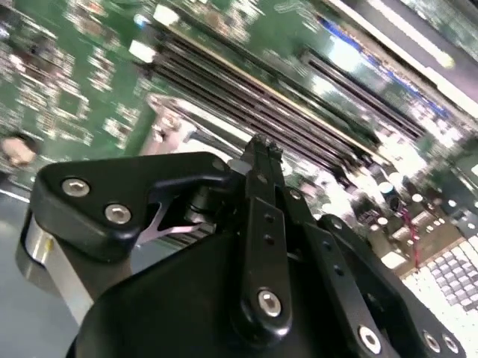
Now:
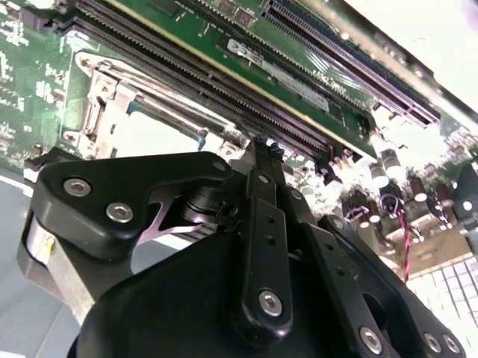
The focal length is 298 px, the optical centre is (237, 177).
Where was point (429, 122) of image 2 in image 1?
[418, 136]
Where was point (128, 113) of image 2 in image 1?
[185, 141]
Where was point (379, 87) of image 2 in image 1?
[381, 111]
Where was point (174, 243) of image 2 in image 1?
hidden
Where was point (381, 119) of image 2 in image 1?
[381, 137]
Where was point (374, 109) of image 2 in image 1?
[376, 129]
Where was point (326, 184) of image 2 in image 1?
[345, 190]
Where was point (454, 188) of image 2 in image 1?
[440, 192]
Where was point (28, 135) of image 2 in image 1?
hidden
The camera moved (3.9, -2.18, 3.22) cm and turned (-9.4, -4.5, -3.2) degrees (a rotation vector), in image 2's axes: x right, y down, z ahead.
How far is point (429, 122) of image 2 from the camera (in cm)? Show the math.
In image 1: (418, 136)
Lens distortion: small
Corrected for the turn = (418, 136) rotated by (9.4, 4.5, 3.2) degrees = (463, 93)
Disparity in x = 463 - 429 = 34 px
Pixels from centre = 463 - 237 = 226 px
Depth = (focal length × move right - pixels from centre × move ahead) / disparity = (298 × 3.9 - 226 × 3.22) / 34 = (1162.2 - 727.72) / 34 = 434.48 / 34 = 12.8 cm
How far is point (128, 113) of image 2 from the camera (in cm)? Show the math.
In image 1: (185, 141)
Lens distortion: small
Corrected for the turn = (185, 141) rotated by (9.4, 4.5, 3.2) degrees = (211, 88)
Disparity in x = 211 - 128 = 83 px
Pixels from centre = 211 - 237 = -26 px
Depth = (focal length × move right - pixels from centre × move ahead) / disparity = (298 × 3.9 - (-26) × 3.22) / 83 = (1162.2 - (-83.72)) / 83 = 1245.92 / 83 = 15.0 cm
